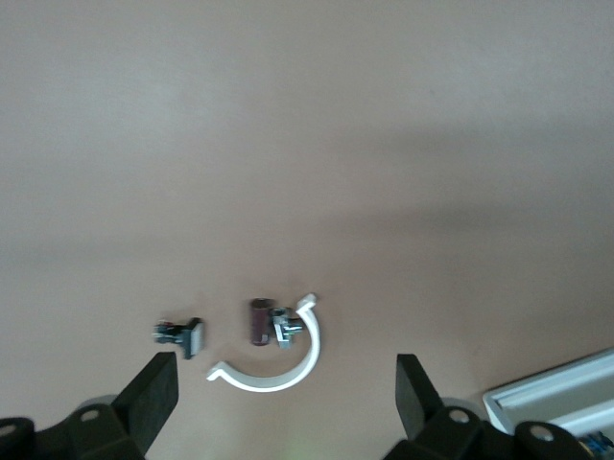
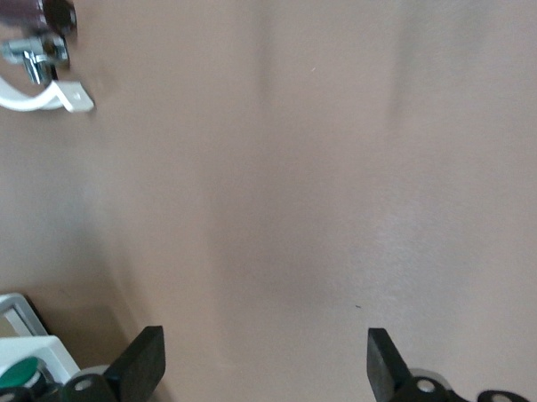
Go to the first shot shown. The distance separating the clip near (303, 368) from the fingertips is 16.0 inches.
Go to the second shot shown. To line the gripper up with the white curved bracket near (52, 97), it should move 7.6 inches to the left and 6.1 inches up.
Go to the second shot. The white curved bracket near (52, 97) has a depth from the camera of 11.7 inches.
